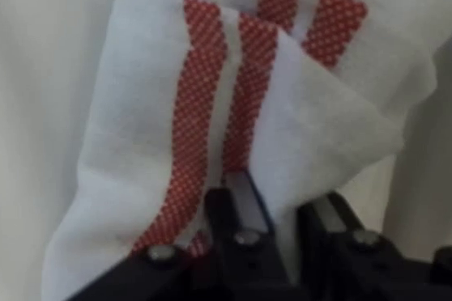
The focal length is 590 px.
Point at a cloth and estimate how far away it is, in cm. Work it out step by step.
Position in the image: (267, 71)
Endpoints: (102, 54), (347, 180)
Size in the image = sqrt((347 - 102)^2 + (180 - 54)^2) = 276 px
True size: about 7.1 cm
Distance from the camera = focal length * true size / size in the image = 590 * 7.1 / 276 = 15.2 cm
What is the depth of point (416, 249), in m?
0.185
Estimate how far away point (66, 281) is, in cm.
17.3
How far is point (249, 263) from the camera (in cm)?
12.0
